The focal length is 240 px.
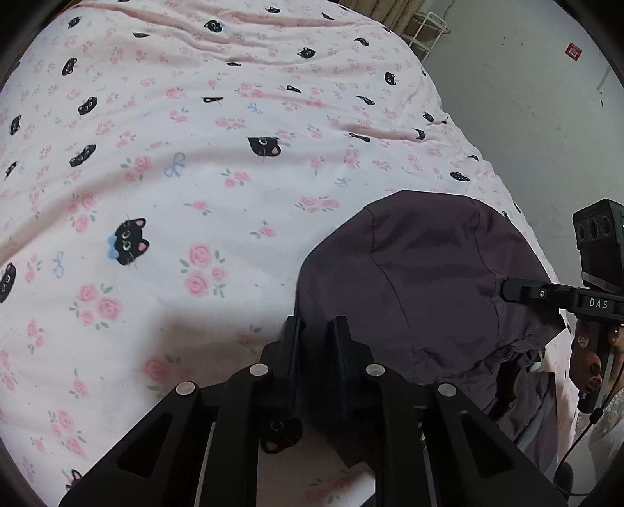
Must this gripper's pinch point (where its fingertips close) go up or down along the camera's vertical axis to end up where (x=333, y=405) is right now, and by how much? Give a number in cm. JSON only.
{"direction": "down", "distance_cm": 3.2}

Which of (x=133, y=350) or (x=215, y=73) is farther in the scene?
(x=215, y=73)

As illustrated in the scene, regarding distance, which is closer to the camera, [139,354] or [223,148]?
[139,354]

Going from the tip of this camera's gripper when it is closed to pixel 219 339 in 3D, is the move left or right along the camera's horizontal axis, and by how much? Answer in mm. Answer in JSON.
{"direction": "left", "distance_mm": 44}

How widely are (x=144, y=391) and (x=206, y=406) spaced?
48 millimetres

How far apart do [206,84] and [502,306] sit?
1.226 ft

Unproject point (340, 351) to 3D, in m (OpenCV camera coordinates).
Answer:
(0.010, 0.033, 0.087)

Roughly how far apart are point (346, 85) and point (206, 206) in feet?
1.186

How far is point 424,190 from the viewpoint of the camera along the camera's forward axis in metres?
0.246

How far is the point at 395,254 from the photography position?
0.506 feet

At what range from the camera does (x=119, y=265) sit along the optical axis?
10.1 cm

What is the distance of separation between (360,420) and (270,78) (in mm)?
392

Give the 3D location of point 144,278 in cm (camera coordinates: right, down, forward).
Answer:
(-8.8, 0.8, 10.3)

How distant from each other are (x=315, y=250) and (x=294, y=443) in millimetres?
104

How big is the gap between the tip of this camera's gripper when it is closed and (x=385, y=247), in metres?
0.070

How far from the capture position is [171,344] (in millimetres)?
94

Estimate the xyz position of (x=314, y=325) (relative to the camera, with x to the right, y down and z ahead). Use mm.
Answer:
(1, 31, 118)

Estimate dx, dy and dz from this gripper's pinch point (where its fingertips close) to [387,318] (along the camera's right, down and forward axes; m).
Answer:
(0.044, -0.003, 0.003)

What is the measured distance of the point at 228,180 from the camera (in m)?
0.144

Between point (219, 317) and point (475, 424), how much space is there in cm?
11.5

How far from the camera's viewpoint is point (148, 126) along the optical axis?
154mm

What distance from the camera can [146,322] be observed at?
9.4cm

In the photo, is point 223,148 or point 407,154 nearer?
point 223,148

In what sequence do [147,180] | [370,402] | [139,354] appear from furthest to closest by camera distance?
[147,180], [139,354], [370,402]

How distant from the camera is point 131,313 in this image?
93mm

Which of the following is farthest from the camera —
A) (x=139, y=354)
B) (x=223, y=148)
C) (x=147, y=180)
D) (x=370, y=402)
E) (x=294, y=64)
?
(x=294, y=64)

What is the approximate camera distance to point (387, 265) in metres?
0.151
